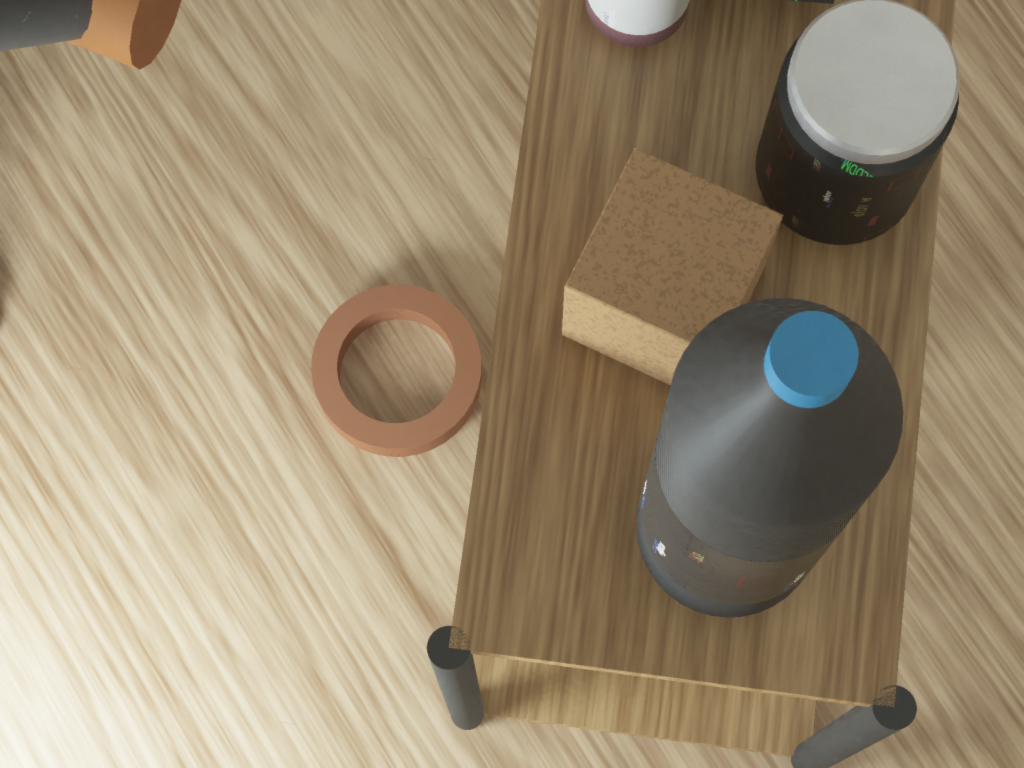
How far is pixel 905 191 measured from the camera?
0.963 meters

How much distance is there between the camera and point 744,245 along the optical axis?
3.090 feet

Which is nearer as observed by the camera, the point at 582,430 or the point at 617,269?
the point at 617,269

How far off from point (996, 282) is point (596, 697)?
1.251 ft

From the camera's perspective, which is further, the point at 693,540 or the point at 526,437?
the point at 526,437

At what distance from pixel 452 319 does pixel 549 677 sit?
237 millimetres

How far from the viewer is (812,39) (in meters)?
0.923

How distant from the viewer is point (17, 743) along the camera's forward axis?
4.179 ft

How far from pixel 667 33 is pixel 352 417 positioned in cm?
36.9

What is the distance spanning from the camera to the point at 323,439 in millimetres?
1322

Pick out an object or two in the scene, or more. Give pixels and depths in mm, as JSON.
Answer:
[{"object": "jar", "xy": [857, 120], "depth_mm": 913}]

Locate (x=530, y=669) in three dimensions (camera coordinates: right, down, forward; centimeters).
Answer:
(1.1, 17.7, 127.1)

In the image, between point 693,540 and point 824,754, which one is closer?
point 693,540

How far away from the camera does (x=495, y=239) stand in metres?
1.356

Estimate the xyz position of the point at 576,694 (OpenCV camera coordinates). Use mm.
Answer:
(40, 192, 1267)

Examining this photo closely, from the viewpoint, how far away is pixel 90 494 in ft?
4.311

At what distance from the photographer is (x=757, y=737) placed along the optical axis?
1.259 meters

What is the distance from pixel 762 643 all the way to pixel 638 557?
0.072m
